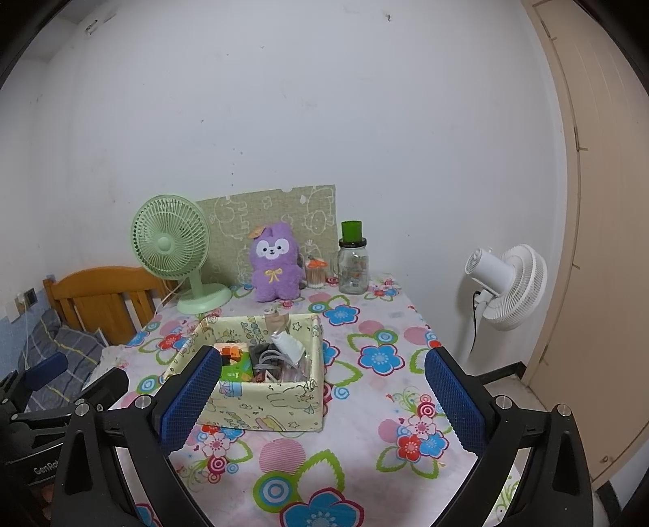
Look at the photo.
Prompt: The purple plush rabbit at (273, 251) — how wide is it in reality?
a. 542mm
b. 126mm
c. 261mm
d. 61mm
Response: b. 126mm

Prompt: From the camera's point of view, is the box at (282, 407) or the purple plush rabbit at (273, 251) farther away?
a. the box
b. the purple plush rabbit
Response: b. the purple plush rabbit

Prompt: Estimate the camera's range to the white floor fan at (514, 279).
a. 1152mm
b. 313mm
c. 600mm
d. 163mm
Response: c. 600mm

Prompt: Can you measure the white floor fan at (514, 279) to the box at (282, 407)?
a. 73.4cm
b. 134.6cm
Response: a. 73.4cm

